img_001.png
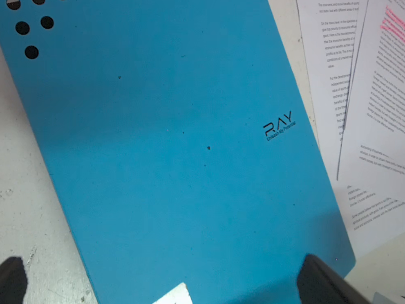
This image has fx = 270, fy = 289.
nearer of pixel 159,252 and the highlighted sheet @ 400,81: Pixel 159,252
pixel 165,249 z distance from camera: 20.0 cm
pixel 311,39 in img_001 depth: 30.7 cm
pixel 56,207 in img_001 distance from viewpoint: 18.0 cm
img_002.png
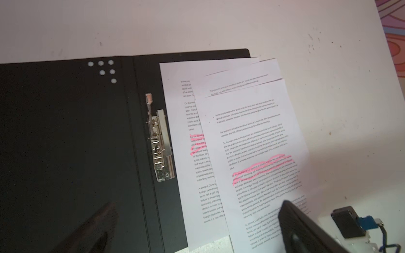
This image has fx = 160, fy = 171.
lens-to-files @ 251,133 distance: 32.9 cm
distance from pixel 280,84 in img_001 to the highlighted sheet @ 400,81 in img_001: 22.4 cm
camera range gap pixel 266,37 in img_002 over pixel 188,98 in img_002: 7.4 cm
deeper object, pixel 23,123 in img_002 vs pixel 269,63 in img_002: Pixel 269,63 in img_002
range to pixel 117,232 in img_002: 24.0 cm
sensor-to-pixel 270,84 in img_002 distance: 35.8 cm
